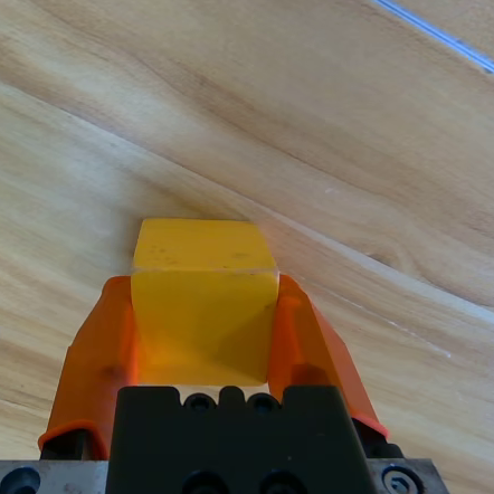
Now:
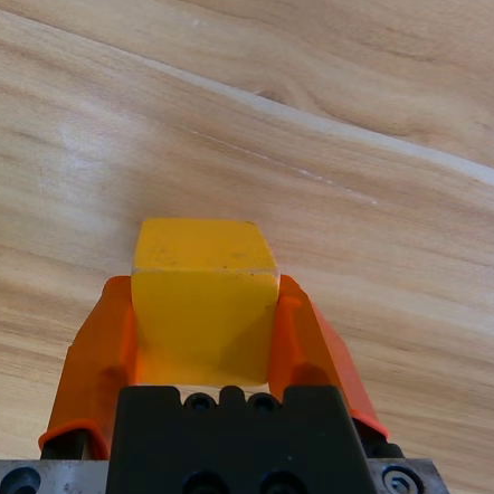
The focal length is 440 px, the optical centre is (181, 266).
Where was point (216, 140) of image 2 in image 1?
[322, 285]
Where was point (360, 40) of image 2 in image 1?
[473, 224]
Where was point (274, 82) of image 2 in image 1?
[387, 246]
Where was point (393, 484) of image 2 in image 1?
on the gripper
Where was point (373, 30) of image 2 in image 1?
[487, 217]
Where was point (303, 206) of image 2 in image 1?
[386, 349]
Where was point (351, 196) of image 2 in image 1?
[431, 346]
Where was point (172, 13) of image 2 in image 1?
[310, 178]
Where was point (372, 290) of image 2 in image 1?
[430, 424]
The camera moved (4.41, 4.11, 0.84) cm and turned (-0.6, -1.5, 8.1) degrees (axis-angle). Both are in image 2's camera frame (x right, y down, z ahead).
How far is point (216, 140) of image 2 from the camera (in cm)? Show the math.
Match in image 1: (322, 285)
Lens distortion: small
Corrected for the turn = (322, 285) rotated by (0.6, 1.5, -8.1) degrees = (336, 260)
Disparity in x = 336 - 216 = 120 px
Pixels from centre = 336 - 181 = 155 px
Depth = (focal length · move right - pixels from centre · move ahead) / disparity = (440 · 4.41 - 155 · 0.84) / 120 = (1940.4 - 130.2) / 120 = 1810.2 / 120 = 15.1 cm
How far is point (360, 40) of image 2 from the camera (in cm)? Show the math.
Match in image 1: (473, 224)
Lens distortion: small
Corrected for the turn = (473, 224) rotated by (0.6, 1.5, -8.1) degrees = (481, 176)
Disparity in y = 176 - 40 = 136 px
Pixels from centre = 176 - 266 = -90 px
Depth = (focal length · move down - pixels from centre · move ahead) / disparity = (440 · 4.11 - (-90) · 0.84) / 136 = (1808.4 - (-75.6)) / 136 = 1884 / 136 = 13.9 cm
